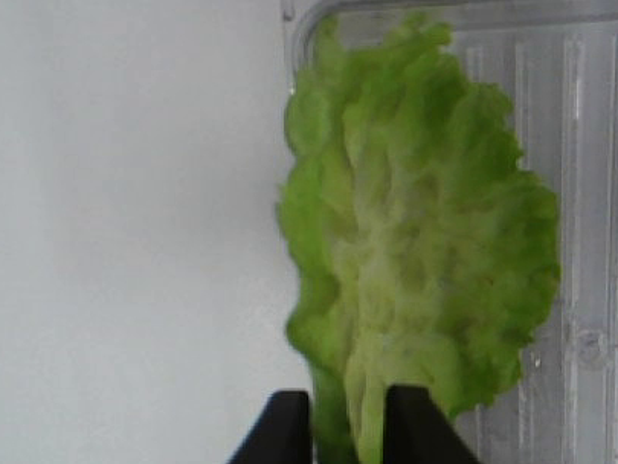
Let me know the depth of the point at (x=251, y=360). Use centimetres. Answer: 19.2 cm
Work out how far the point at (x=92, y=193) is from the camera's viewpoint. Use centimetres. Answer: 18.3 cm
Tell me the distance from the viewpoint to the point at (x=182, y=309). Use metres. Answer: 0.189 m
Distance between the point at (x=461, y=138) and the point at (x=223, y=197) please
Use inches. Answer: 2.3 in
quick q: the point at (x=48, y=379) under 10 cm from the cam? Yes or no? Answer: No
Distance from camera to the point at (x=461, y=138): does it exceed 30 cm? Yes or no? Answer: No
